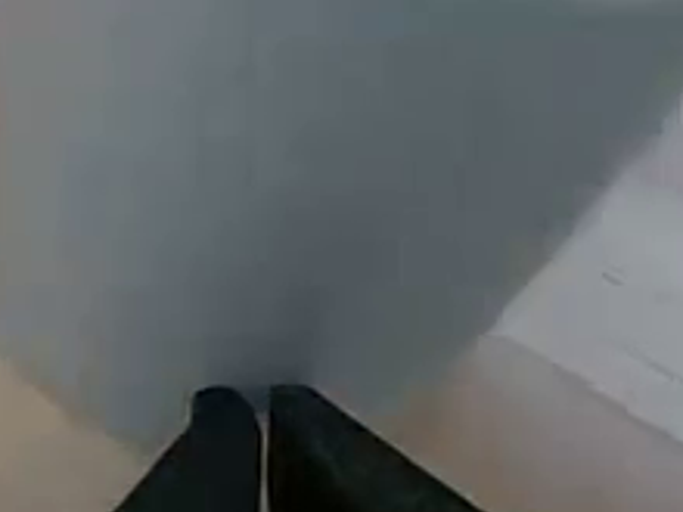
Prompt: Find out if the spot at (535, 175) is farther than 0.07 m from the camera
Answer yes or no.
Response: yes

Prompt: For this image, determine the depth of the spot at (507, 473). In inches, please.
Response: ~5.5 in

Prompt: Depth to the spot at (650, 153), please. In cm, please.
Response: ~20.9 cm

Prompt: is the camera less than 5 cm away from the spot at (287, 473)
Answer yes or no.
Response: no

